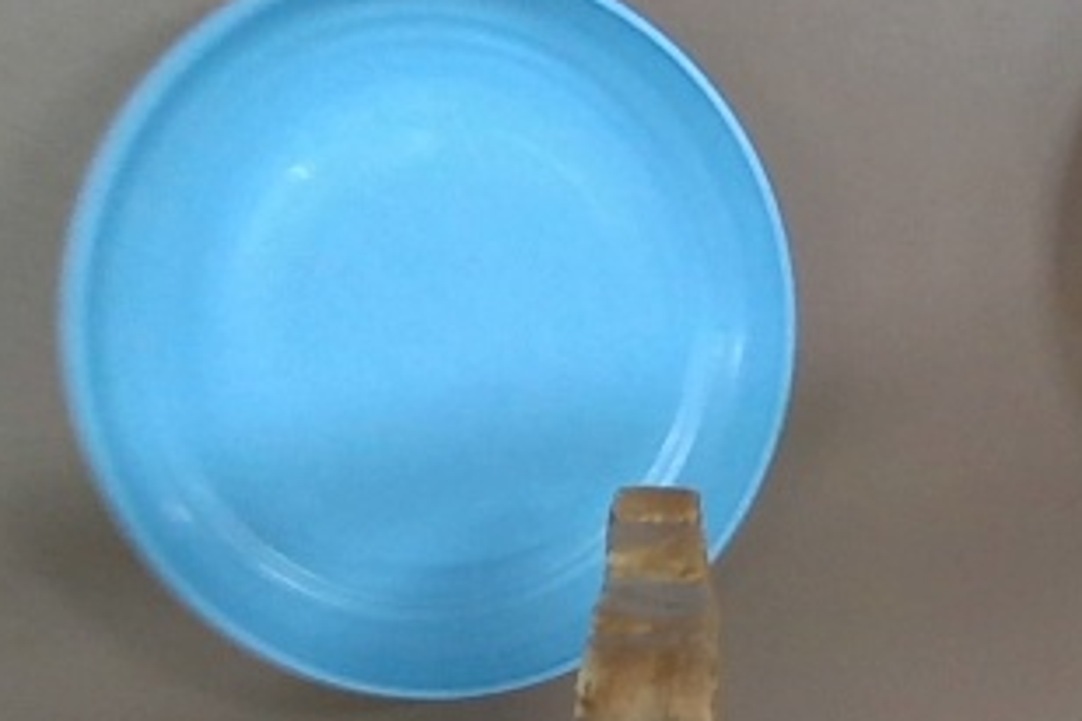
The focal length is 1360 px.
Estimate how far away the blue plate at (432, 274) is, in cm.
37.0
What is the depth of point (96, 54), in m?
0.332
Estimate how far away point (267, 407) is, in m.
0.362
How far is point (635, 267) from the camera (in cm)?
40.5
